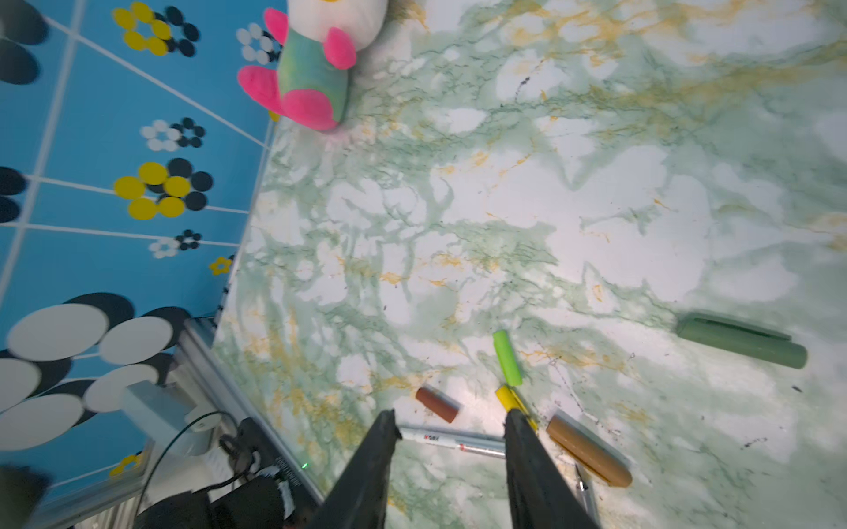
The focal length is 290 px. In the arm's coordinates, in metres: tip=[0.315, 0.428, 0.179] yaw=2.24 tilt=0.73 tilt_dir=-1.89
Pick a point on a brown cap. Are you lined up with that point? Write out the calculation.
Brown cap: at (592, 456)
Going straight down, the gripper lands at: (533, 348)
Gap right in the image ≈ 0.039 m
Gap up in the image ≈ -0.067 m
Image right, in the arm's axes = (cos(yaw), sin(yaw)) = (cos(2.24), sin(2.24)) = (-0.620, 0.784)
Image up, in the arm's axes = (-sin(yaw), cos(yaw)) = (-0.784, -0.620)
Move = gap right · image right + gap up · image up = 0.039 · (-0.620, 0.784) + (-0.067) · (-0.784, -0.620) = (0.028, 0.072) m
New position = tip + move = (0.315, 0.428) + (0.028, 0.072) = (0.343, 0.500) m
Length of the move = √(0.028² + 0.072²) = 0.077 m
Lined up (within 0.02 m)? 0.077 ≥ 0.02, so no
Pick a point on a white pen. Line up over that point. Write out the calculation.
White pen: at (451, 439)
Going straight down, the gripper lands at: (533, 348)
Gap right in the image ≈ -0.073 m
Gap up in the image ≈ -0.078 m
Image right, in the arm's axes = (cos(yaw), sin(yaw)) = (cos(2.24), sin(2.24)) = (-0.620, 0.784)
Image up, in the arm's axes = (-sin(yaw), cos(yaw)) = (-0.784, -0.620)
Move = gap right · image right + gap up · image up = -0.073 · (-0.620, 0.784) + (-0.078) · (-0.784, -0.620) = (0.106, -0.009) m
New position = tip + move = (0.315, 0.428) + (0.106, -0.009) = (0.421, 0.419) m
Length of the move = √(0.106² + (-0.009)²) = 0.106 m
Lined up already (within 0.02 m)? 0.106 ≥ 0.02, so no
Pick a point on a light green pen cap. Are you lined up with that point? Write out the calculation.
Light green pen cap: at (501, 338)
Going straight down, the gripper lands at: (533, 348)
Gap right in the image ≈ -0.024 m
Gap up in the image ≈ 0.006 m
Image right, in the arm's axes = (cos(yaw), sin(yaw)) = (cos(2.24), sin(2.24)) = (-0.620, 0.784)
Image up, in the arm's axes = (-sin(yaw), cos(yaw)) = (-0.784, -0.620)
Move = gap right · image right + gap up · image up = -0.024 · (-0.620, 0.784) + 0.006 · (-0.784, -0.620) = (0.010, -0.023) m
New position = tip + move = (0.315, 0.428) + (0.010, -0.023) = (0.325, 0.405) m
Length of the move = √(0.010² + (-0.023)²) = 0.025 m
Lined up (within 0.02 m)? 0.025 ≥ 0.02, so no
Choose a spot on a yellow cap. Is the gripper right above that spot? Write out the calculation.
Yellow cap: at (501, 392)
Going straight down, the gripper lands at: (533, 348)
Gap right in the image ≈ -0.025 m
Gap up in the image ≈ -0.034 m
Image right, in the arm's axes = (cos(yaw), sin(yaw)) = (cos(2.24), sin(2.24)) = (-0.620, 0.784)
Image up, in the arm's axes = (-sin(yaw), cos(yaw)) = (-0.784, -0.620)
Move = gap right · image right + gap up · image up = -0.025 · (-0.620, 0.784) + (-0.034) · (-0.784, -0.620) = (0.042, 0.001) m
New position = tip + move = (0.315, 0.428) + (0.042, 0.001) = (0.357, 0.429) m
Length of the move = √(0.042² + 0.001²) = 0.042 m
Lined up (within 0.02 m)? 0.042 ≥ 0.02, so no
